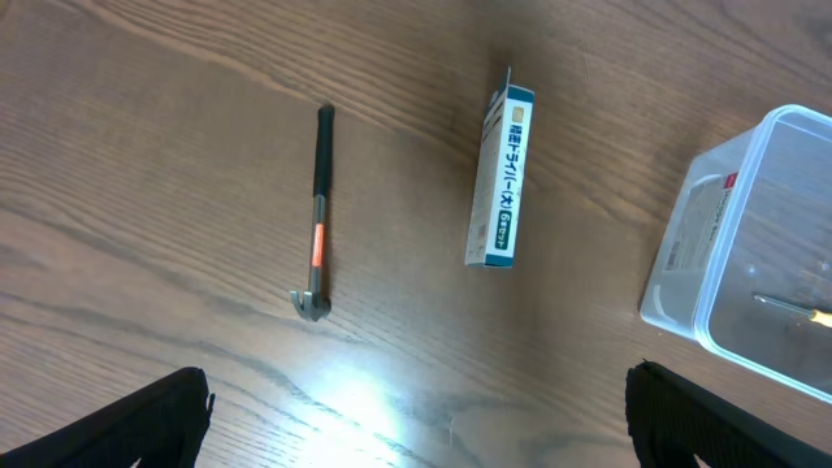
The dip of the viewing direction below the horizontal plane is 84°.
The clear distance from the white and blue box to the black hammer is 111 millimetres.
